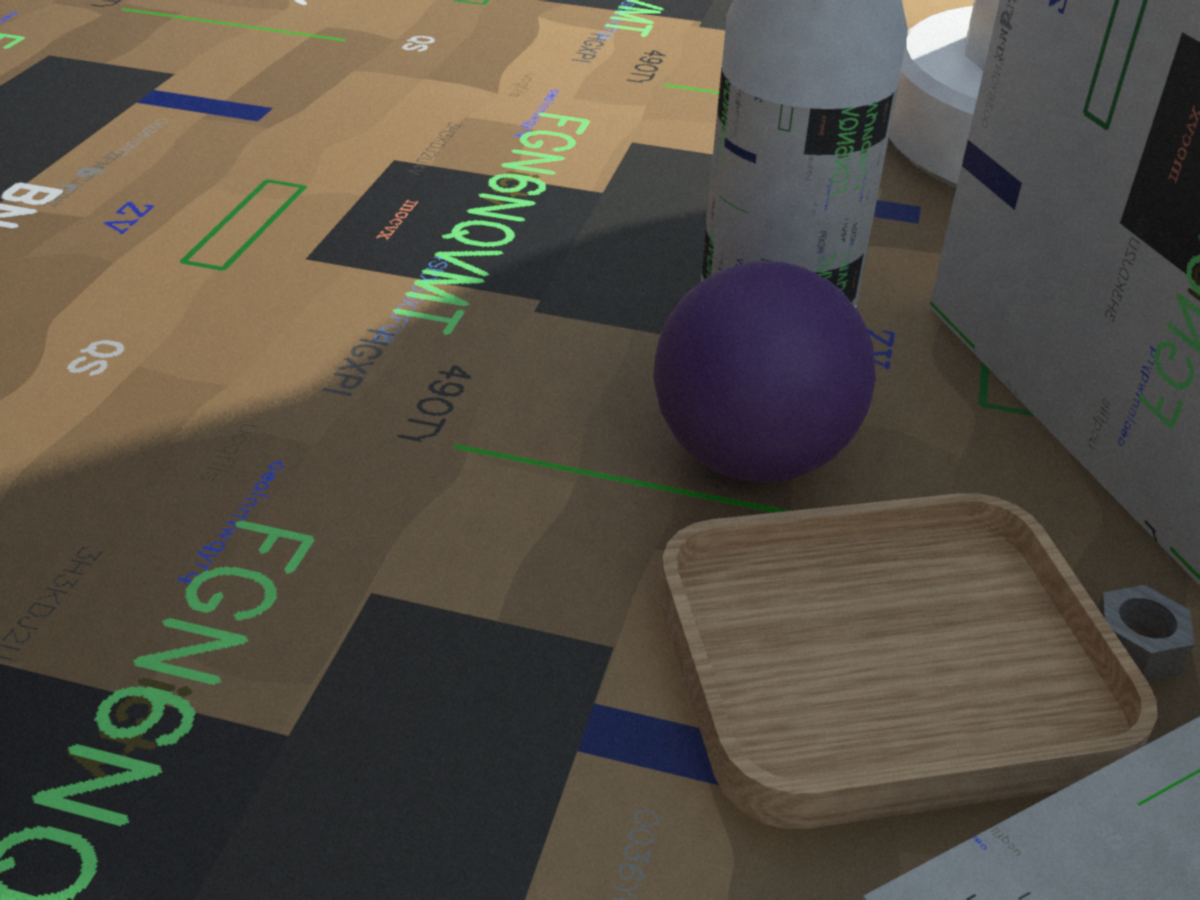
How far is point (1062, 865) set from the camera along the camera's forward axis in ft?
0.71

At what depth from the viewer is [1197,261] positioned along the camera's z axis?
0.966ft

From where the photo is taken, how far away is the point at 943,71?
1.549 ft

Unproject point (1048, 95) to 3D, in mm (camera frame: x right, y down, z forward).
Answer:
(118, -93, 334)

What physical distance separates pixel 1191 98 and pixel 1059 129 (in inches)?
1.86

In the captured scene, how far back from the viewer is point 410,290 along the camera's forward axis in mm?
407

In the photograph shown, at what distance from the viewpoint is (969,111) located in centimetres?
45.3

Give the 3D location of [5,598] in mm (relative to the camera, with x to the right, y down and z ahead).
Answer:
(-139, 35, 297)

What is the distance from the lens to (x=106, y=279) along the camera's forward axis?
0.41 m

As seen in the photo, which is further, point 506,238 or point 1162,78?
point 506,238

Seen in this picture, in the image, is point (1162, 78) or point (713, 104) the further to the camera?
point (713, 104)

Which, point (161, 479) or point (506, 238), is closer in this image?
point (161, 479)

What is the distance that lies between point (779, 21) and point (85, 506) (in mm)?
214

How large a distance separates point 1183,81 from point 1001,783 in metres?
0.16

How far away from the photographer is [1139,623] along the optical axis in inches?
11.81

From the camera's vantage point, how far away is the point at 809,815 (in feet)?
0.83

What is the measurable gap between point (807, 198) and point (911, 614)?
117 mm
